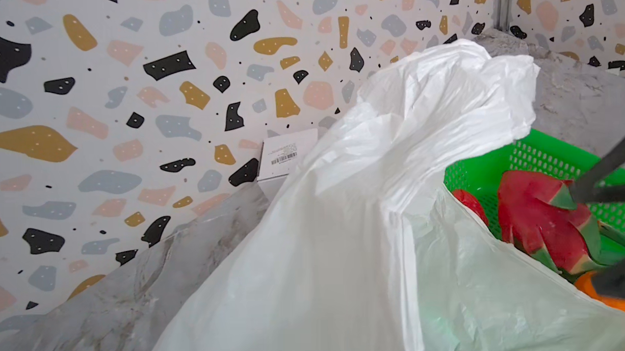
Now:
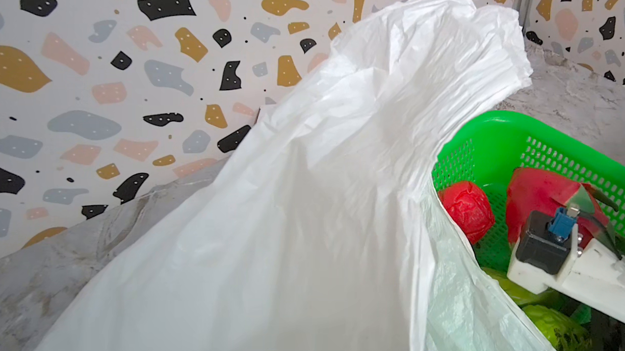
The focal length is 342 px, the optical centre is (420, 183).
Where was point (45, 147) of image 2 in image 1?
[78, 207]
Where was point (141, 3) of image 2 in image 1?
[147, 67]
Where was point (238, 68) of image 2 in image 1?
[239, 108]
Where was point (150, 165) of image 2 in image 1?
[171, 208]
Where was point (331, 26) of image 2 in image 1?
[320, 55]
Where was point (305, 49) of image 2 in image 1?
[299, 80]
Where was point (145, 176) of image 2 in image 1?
[167, 219]
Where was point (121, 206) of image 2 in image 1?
[149, 248]
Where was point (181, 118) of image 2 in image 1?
[193, 162]
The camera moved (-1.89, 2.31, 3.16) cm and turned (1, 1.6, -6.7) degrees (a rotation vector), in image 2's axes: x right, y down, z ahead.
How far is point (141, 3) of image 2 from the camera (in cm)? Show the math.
Same point in image 1: (147, 67)
Lens distortion: small, but non-square pixels can throw off triangulation
Depth by eye ≈ 38.7 cm
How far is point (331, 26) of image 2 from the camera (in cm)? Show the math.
Same point in image 1: (320, 55)
Lens distortion: small, but non-square pixels can throw off triangulation
Depth by eye ≈ 54.7 cm
